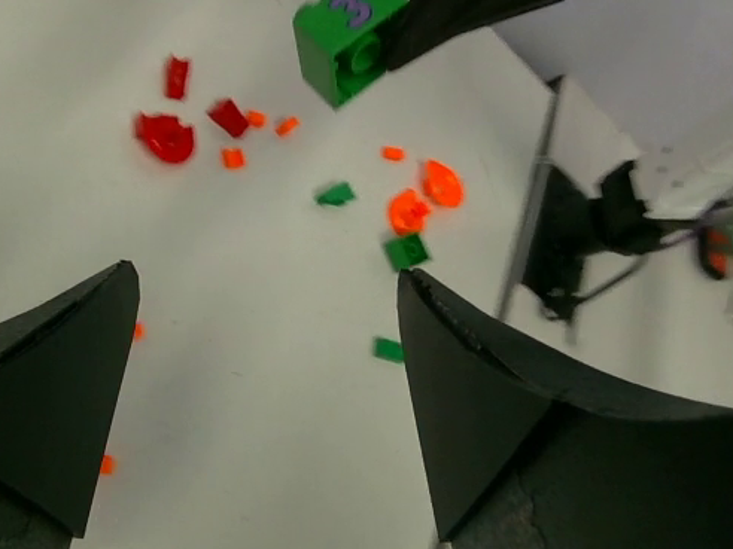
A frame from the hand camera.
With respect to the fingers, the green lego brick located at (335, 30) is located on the right.
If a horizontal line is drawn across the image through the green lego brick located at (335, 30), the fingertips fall below it.
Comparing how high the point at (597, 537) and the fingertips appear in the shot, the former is lower.
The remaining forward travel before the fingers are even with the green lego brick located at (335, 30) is 0.072 meters.
